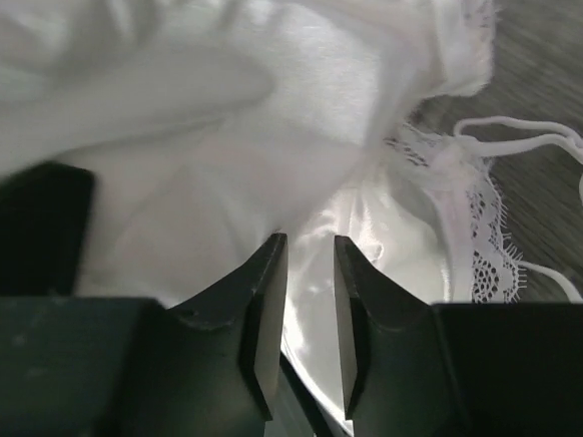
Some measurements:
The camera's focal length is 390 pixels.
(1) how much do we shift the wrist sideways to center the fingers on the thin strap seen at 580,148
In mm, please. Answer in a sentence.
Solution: My estimate is 92 mm right.
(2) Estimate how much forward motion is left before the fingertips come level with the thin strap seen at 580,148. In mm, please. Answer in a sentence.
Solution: The thin strap seen at 580,148 is 15 mm ahead.
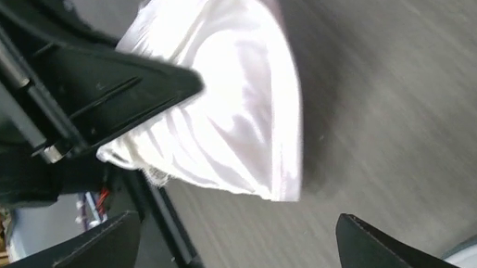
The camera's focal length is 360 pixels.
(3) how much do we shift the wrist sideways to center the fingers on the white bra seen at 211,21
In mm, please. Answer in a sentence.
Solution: My estimate is 14 mm left.
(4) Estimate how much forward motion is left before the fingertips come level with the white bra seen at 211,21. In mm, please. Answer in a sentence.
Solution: The white bra seen at 211,21 is 103 mm ahead.
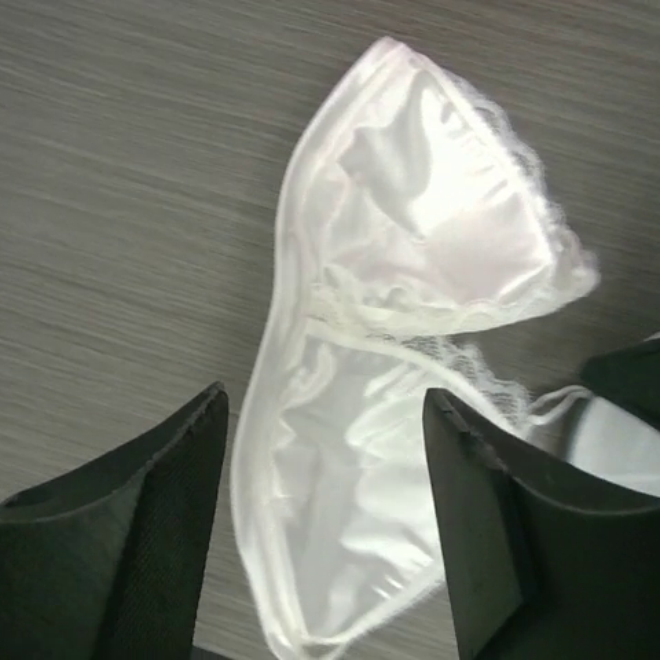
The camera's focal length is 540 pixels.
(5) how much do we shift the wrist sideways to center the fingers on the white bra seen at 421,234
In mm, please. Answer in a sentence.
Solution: My estimate is 44 mm right.
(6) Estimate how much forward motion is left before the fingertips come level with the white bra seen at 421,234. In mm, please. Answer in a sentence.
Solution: The white bra seen at 421,234 is 127 mm ahead.
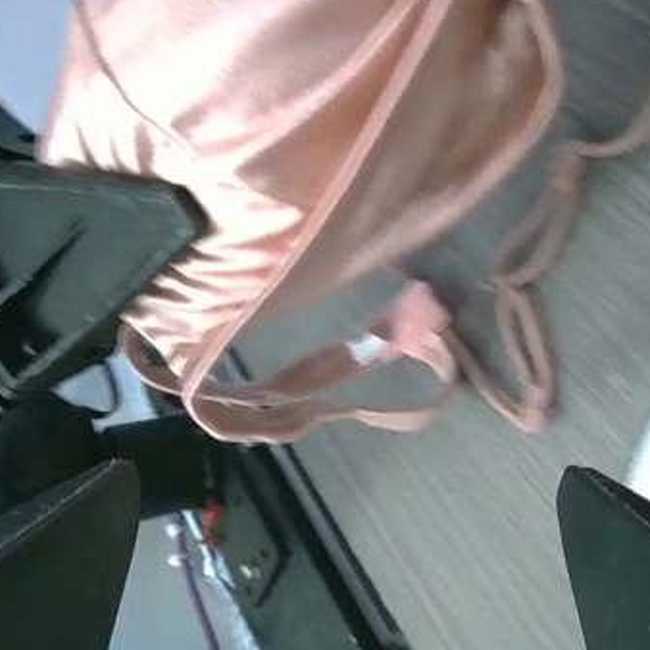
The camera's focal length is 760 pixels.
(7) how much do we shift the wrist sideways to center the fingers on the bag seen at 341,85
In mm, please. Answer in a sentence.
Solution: My estimate is 1 mm left.
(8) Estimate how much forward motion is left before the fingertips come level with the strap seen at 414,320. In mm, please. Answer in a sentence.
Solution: The strap seen at 414,320 is 125 mm ahead.
